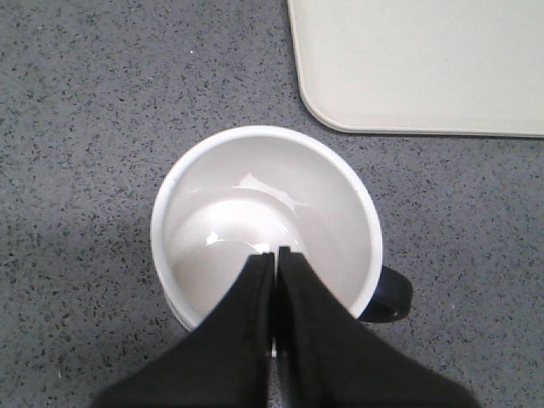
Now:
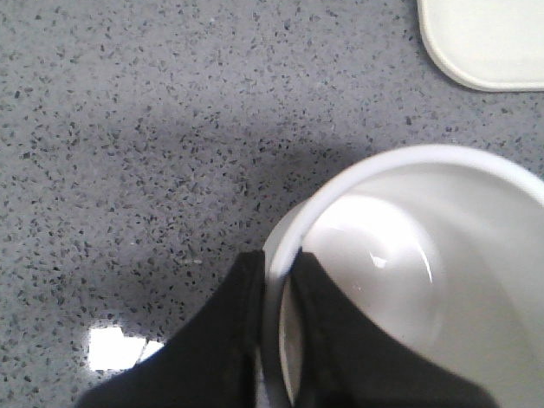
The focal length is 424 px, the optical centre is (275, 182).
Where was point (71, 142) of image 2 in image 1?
[32, 160]
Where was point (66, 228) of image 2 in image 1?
[22, 224]
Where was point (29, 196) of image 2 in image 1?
out of view
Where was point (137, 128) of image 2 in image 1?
[87, 151]
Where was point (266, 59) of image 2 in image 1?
[190, 106]
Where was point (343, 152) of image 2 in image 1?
hidden
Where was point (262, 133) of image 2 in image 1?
hidden
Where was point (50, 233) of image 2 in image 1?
[8, 228]
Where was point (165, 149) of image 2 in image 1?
[108, 167]
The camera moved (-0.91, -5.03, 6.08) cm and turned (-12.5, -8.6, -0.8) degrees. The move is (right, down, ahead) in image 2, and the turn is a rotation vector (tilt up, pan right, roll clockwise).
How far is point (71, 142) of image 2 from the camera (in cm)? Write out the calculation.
In image 1: (32, 160)
Lens distortion: small
Corrected for the turn = (32, 160) rotated by (12.5, 8.6, 0.8) degrees = (105, 67)
Disparity in y = 67 − 142 = -75 px
Pixels from centre = 67 − 182 = -115 px
Depth = (focal length × move down − pixels from centre × move ahead) / disparity = (424 × (-5.03) − (-115) × 6.08) / (-75) = (-2132.72 − (-699.2)) / (-75) = -1433.52 / (-75) = 19.1 cm
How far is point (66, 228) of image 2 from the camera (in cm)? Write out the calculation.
In image 1: (22, 224)
Lens distortion: small
Corrected for the turn = (22, 224) rotated by (12.5, 8.6, 0.8) degrees = (101, 128)
Disparity in y = 128 − 228 = -100 px
Pixels from centre = 128 − 182 = -54 px
Depth = (focal length × move down − pixels from centre × move ahead) / disparity = (424 × (-5.03) − (-54) × 6.08) / (-100) = (-2132.72 − (-328.32)) / (-100) = -1804.4 / (-100) = 18.0 cm
